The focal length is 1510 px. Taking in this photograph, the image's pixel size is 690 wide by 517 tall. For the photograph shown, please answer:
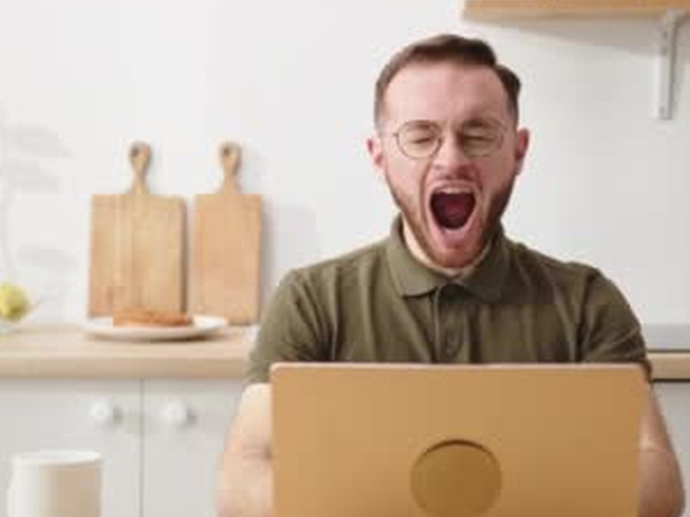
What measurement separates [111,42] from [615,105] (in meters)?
1.11

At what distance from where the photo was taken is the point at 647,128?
327 cm

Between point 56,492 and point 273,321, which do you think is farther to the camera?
point 273,321

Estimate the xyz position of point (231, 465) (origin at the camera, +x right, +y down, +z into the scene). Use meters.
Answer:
(-0.14, 0.25, 1.81)

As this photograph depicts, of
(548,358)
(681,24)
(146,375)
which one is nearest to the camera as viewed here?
(548,358)

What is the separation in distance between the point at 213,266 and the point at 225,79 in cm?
41

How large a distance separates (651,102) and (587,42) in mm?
191

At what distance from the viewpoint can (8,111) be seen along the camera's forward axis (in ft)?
10.8

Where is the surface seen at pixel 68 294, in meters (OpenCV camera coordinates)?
(-0.61, 0.08, 3.31)

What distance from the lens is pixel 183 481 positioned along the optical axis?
2.75 meters

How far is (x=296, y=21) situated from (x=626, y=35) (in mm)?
717

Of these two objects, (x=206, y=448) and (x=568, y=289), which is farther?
(x=206, y=448)

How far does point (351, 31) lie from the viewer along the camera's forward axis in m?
3.28

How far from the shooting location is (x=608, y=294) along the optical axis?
2092mm

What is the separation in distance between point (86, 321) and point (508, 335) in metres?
1.37

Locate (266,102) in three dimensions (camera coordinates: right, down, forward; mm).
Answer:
(-172, -342, 3298)

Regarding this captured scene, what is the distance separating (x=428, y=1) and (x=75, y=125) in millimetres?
822

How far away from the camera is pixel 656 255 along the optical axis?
3281 millimetres

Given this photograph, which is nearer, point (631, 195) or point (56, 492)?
point (56, 492)

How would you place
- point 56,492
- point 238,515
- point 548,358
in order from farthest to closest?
point 548,358
point 238,515
point 56,492

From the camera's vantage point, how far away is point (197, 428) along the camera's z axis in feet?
9.02

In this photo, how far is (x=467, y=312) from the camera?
81.4 inches

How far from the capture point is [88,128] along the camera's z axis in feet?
10.9
